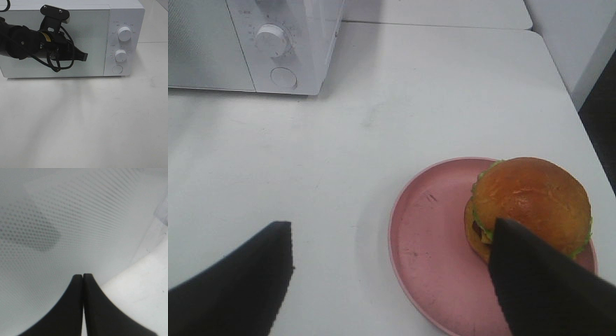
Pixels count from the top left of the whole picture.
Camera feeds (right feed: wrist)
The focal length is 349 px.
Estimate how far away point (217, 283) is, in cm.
7.8
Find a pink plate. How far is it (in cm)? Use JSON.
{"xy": [428, 238], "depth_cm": 37.5}
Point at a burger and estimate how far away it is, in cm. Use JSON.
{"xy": [528, 207], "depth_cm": 28.2}
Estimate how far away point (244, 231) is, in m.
0.39
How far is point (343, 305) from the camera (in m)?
0.34
